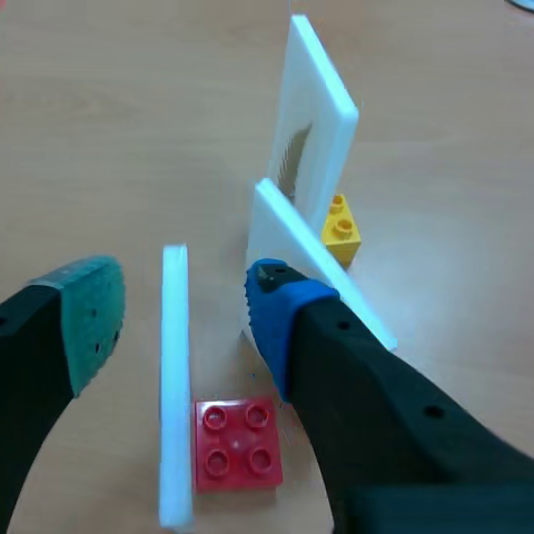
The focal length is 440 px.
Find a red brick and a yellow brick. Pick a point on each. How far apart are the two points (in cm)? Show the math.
Red brick: at (238, 444), depth ≈ 17.8 cm
Yellow brick: at (342, 228), depth ≈ 22.3 cm
Gap in the image plane ≈ 10.7 cm
Depth gap = 22.3 - 17.8 = 4.5 cm
Straight-line distance = √(gap in the image plane² + depth gap²) = √(10.7² + 4.5²) = 11.6 cm
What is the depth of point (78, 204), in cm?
26.7
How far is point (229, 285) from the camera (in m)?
0.239
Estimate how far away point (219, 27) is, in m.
0.366
